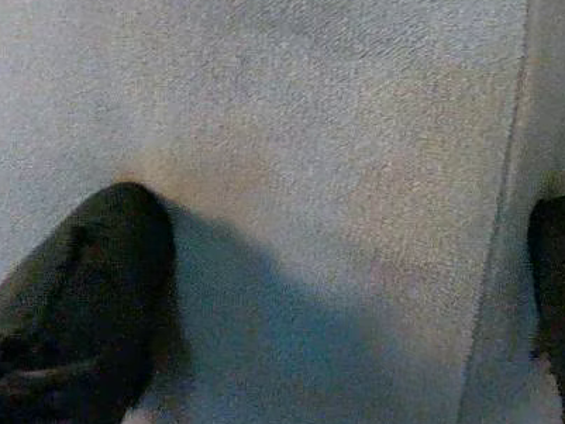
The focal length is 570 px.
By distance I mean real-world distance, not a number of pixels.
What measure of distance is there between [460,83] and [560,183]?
0.083ft

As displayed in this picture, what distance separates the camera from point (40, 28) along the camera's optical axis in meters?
0.101

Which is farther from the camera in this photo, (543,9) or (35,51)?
(35,51)

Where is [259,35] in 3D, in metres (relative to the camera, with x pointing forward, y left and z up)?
(0.087, 0.004, 0.027)

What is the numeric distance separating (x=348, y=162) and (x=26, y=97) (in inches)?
2.36

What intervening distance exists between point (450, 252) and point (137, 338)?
4.7 cm

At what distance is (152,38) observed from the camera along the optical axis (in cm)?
9.4

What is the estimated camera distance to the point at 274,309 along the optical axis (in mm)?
93

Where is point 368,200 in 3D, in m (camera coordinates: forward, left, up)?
(0.086, -0.013, 0.002)

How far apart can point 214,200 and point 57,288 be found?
31mm

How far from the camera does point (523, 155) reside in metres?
0.082

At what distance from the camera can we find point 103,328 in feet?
0.245

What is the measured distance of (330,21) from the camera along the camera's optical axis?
0.083 meters

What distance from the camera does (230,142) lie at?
9.2cm

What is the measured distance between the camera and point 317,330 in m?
0.091

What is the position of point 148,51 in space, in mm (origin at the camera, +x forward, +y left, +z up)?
(94, 22, 27)

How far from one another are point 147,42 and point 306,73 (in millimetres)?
28

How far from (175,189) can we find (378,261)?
0.115 ft

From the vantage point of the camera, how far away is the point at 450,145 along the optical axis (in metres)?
0.082
